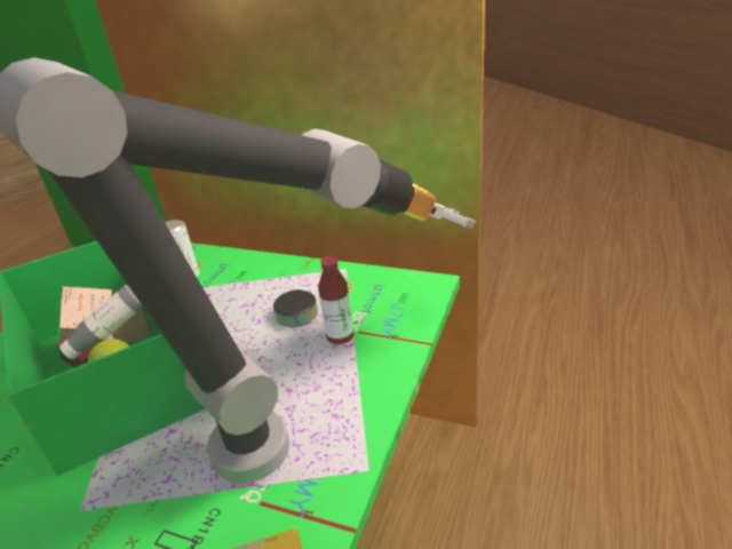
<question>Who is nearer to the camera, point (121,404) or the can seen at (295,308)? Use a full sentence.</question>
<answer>Of point (121,404) and the can seen at (295,308), the one in front from the camera's view is point (121,404).</answer>
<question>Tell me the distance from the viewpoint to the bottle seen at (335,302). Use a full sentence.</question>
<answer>The range from the camera to the bottle seen at (335,302) is 39.8 inches.</answer>
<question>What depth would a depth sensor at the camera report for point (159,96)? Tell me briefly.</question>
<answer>Point (159,96) sits 55.9 inches from the camera.</answer>
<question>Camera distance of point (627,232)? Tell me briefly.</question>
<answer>Measured from the camera, point (627,232) is 97.2 inches away.</answer>
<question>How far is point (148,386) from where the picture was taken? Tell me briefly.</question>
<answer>Point (148,386) sits 34.8 inches from the camera.</answer>
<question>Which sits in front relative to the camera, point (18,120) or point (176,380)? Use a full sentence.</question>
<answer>Comparing point (18,120) and point (176,380), the smaller distance from the camera belongs to point (18,120).</answer>
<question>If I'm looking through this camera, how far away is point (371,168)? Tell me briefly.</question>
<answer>Point (371,168) has a depth from the camera of 31.6 inches.</answer>
